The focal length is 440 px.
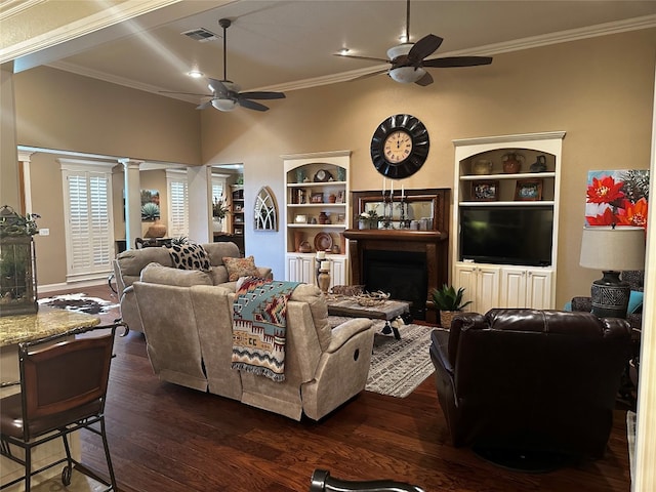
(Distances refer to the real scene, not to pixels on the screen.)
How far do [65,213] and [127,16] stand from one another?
766 cm

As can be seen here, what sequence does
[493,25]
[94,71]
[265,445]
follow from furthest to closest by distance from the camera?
[94,71]
[493,25]
[265,445]

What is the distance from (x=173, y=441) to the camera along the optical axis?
2920 mm

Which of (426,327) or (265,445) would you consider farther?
(426,327)

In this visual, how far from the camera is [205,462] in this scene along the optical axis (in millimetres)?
2664

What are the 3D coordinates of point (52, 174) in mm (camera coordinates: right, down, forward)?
(-5337, -1382, 8500)

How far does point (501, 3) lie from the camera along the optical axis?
4449 millimetres

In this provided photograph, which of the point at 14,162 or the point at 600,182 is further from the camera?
the point at 600,182

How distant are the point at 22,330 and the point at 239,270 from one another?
166 inches

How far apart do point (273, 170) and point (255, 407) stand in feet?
16.7

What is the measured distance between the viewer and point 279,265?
304 inches

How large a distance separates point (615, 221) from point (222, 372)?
463cm

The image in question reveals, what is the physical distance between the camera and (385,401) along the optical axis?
353 centimetres

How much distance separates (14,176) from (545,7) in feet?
16.8

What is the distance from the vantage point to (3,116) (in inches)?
121

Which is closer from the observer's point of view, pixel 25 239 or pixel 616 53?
pixel 25 239

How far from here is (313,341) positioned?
293cm

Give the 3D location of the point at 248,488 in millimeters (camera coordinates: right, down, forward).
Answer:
(-438, 1337, 2418)

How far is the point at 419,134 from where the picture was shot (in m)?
6.25

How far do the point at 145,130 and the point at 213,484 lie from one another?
656 cm

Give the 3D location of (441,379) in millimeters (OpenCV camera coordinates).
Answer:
(733, 866, 2838)

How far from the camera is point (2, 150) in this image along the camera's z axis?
10.0 ft

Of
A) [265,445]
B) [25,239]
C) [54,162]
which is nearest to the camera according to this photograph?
[25,239]
